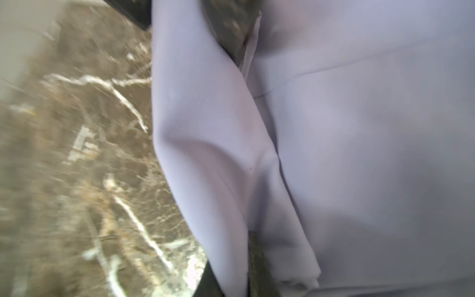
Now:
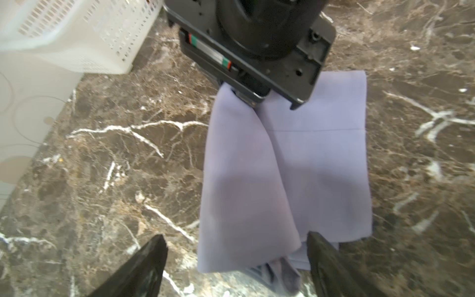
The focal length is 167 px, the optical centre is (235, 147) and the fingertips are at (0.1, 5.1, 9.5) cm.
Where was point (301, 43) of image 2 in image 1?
out of view
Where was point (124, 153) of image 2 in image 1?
[98, 116]
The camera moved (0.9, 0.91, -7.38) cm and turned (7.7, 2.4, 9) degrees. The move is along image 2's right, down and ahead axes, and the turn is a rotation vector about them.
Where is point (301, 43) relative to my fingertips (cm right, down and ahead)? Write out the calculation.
Match in image 1: out of view, so can't triangulate
Estimated depth ≈ 11.2 cm
Right of the camera ≈ 4.4 cm
Down from the camera ≈ -6.5 cm
From the fingertips = (right, down, depth) - fingertips = (4.4, -6.5, 11.2) - (0.1, 5.1, 9.5) = (4.3, -11.6, 1.7) cm
Between the fingers? no
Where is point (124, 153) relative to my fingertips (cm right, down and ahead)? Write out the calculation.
Match in image 1: (98, 116)
Lens distortion: small
Without the rotation = (98, 116) rotated by (-7.7, -2.4, -9) degrees = (85, 161)
Parallax in x = 85 - 124 = -39 px
Pixels from centre = 85 - 235 = -150 px
Depth = (focal length × move right - pixels from centre × move ahead) / parallax = (167 × 0.9 - (-150) × (-7.38)) / (-39) = (150.3 - 1107) / (-39) = -956.7 / (-39) = 24.5 cm
Right of the camera ≈ -16.5 cm
Down from the camera ≈ 0.8 cm
From the fingertips = (right, down, depth) - fingertips = (-16.5, 0.8, 24.5) - (0.1, 5.1, 9.5) = (-16.6, -4.3, 15.0) cm
Between the fingers? no
